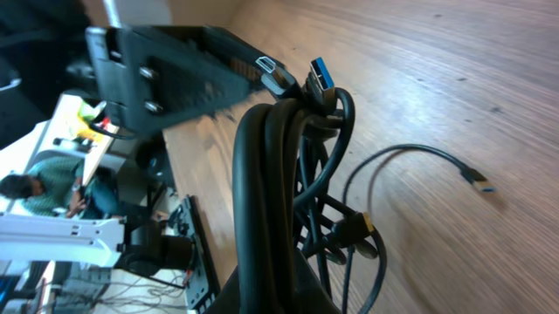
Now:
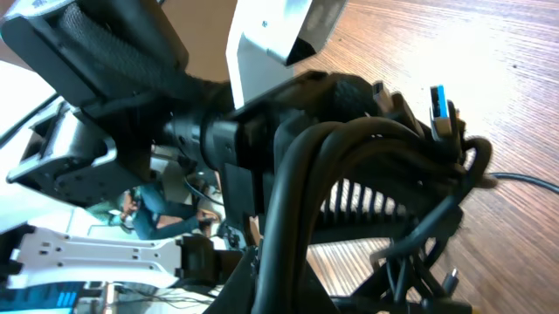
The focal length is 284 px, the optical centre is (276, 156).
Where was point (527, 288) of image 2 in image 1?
[414, 253]
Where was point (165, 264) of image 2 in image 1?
[107, 240]
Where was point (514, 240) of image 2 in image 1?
[409, 216]
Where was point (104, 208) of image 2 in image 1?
[47, 205]
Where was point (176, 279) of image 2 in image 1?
[119, 255]
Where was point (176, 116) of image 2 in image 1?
moved
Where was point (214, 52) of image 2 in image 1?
hidden
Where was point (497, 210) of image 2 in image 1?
[400, 193]
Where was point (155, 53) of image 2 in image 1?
moved
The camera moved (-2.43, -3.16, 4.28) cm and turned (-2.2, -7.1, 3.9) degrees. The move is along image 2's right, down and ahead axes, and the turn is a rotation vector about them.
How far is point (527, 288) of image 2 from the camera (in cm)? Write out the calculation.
In image 1: (414, 253)
Lens distortion: small
With the camera's turn undone = (414, 253) rotated by (2.2, 7.1, -3.9) degrees = (465, 236)
Parallax in x = 465 - 527 = -62 px
Pixels from centre = 465 - 276 = 189 px
Depth = (focal length × move right - pixels from centre × move ahead) / parallax = (284 × (-2.43) - 189 × 4.28) / (-62) = (-690.12 - 808.92) / (-62) = -1499.04 / (-62) = 24.2 cm
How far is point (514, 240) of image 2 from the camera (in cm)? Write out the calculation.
In image 1: (409, 216)
Lens distortion: small
With the camera's turn undone = (409, 216) rotated by (2.2, 7.1, -3.9) degrees = (457, 198)
Parallax in x = 457 - 514 = -57 px
Pixels from centre = 457 - 276 = 181 px
Depth = (focal length × move right - pixels from centre × move ahead) / parallax = (284 × (-2.43) - 181 × 4.28) / (-57) = (-690.12 - 774.68) / (-57) = -1464.8 / (-57) = 25.7 cm
